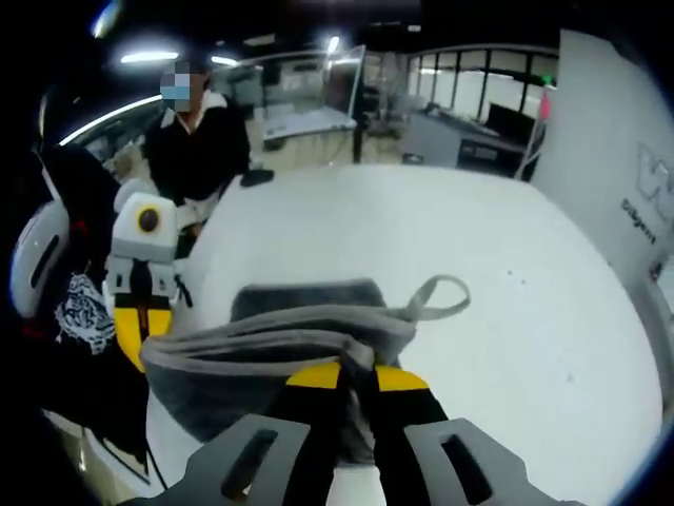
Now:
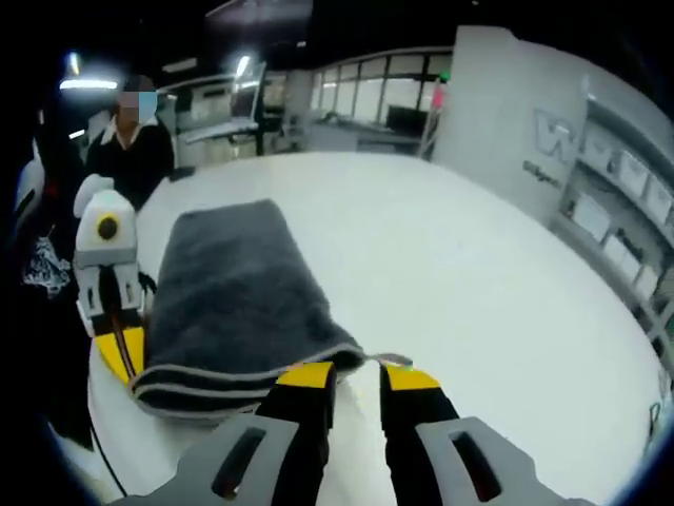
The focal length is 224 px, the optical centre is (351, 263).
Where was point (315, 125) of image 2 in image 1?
[414, 115]
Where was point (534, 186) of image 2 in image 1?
[628, 230]
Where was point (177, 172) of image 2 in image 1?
[252, 175]
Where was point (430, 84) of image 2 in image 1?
[534, 88]
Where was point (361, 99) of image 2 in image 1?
[461, 92]
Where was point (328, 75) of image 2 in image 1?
[425, 61]
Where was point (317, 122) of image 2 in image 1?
[417, 112]
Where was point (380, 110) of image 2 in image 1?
[482, 106]
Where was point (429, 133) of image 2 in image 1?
[534, 144]
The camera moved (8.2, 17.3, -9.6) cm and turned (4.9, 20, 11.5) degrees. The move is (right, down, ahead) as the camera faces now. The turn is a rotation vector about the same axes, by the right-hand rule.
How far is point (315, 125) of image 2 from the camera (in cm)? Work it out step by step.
Same point in image 1: (414, 115)
Lens distortion: too large to triangulate
Depth ≈ 252.9 cm
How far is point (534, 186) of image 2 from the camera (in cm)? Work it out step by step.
Same point in image 1: (628, 230)
Lens distortion: too large to triangulate
Depth ≈ 169.1 cm
